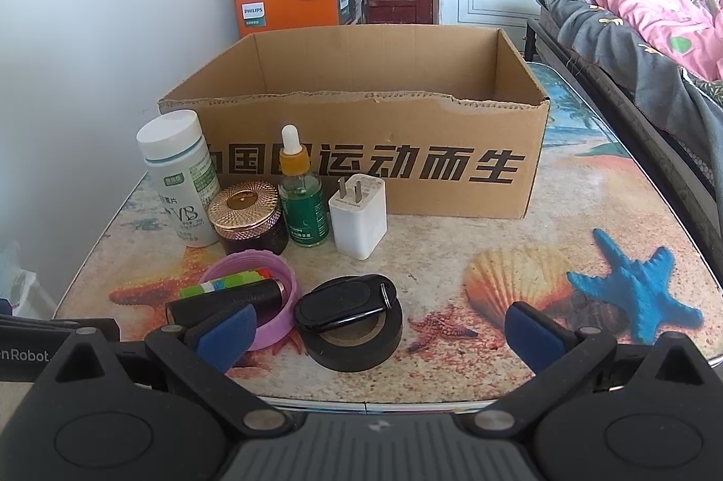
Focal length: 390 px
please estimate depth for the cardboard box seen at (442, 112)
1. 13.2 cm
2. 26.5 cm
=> 2.
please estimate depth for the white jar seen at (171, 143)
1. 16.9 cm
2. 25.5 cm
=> 2.
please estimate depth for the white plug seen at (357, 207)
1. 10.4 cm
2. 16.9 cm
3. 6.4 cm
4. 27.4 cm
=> 4.
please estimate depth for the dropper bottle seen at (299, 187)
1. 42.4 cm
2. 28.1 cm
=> 2.
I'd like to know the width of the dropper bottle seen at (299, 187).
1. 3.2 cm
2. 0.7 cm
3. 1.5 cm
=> 1.
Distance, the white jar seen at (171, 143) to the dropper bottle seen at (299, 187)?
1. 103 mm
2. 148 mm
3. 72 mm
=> 1.
